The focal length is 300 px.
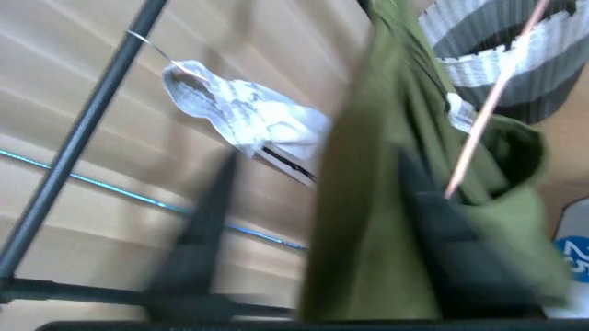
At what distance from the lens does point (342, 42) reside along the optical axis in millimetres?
912

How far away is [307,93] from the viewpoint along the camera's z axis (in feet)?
2.781

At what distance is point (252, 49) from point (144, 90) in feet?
0.828

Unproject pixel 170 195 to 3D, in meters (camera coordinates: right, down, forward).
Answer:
(-0.282, 0.067, 0.686)

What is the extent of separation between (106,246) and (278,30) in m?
0.618

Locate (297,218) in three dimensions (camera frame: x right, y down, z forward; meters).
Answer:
(0.017, 0.181, 1.042)

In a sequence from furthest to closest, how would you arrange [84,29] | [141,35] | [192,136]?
[192,136], [84,29], [141,35]

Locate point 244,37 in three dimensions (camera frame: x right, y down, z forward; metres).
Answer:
(-0.108, -0.289, 0.662)

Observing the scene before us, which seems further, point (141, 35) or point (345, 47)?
point (345, 47)

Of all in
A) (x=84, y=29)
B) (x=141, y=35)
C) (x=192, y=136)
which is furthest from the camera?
(x=192, y=136)

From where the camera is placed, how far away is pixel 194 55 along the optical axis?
589mm

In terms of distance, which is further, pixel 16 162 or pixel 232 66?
pixel 232 66

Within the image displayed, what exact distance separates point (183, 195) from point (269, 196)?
0.926 feet

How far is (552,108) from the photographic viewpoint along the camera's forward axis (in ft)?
3.129

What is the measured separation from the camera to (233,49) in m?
0.648

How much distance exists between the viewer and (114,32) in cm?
50.7

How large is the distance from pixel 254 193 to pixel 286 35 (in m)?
0.441

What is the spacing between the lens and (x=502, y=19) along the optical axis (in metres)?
0.964

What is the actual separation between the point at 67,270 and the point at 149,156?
0.258 metres

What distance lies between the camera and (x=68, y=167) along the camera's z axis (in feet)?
1.103

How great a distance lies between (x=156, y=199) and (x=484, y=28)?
1143 mm

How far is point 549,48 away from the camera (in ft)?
2.455

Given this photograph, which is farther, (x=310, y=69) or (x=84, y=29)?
(x=310, y=69)
